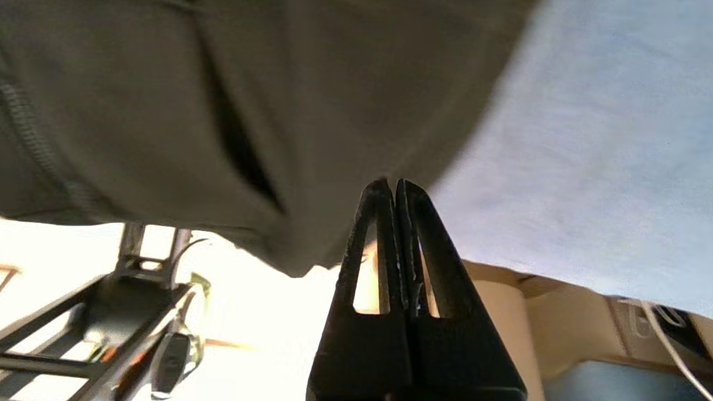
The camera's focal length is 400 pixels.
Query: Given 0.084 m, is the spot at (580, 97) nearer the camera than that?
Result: No
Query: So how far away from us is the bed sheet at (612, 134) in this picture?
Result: About 0.208 m
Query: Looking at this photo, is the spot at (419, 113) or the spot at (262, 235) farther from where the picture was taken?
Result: The spot at (262, 235)
